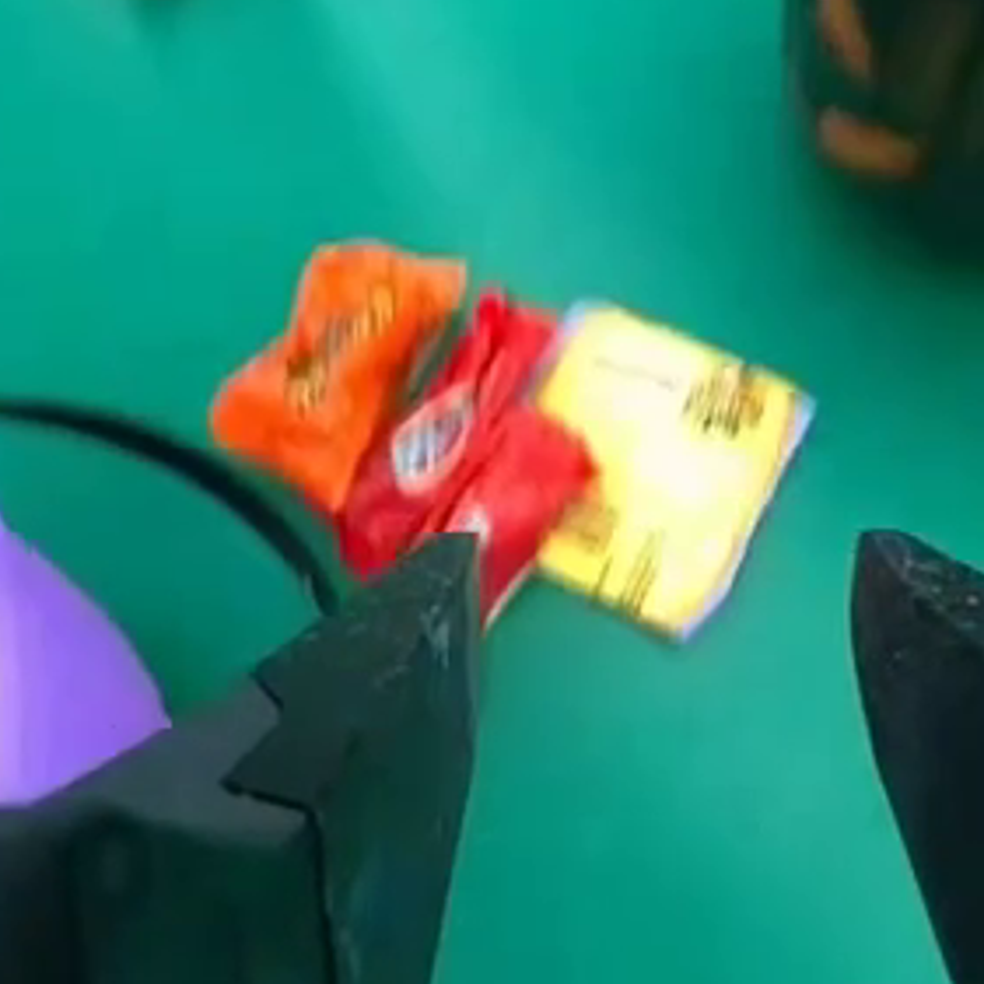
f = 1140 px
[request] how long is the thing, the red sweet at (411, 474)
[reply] 3 inches
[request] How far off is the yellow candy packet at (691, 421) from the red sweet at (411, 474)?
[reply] 3 inches
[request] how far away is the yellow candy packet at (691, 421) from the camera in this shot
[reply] 13 inches
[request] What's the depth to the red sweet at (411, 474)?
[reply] 12 inches
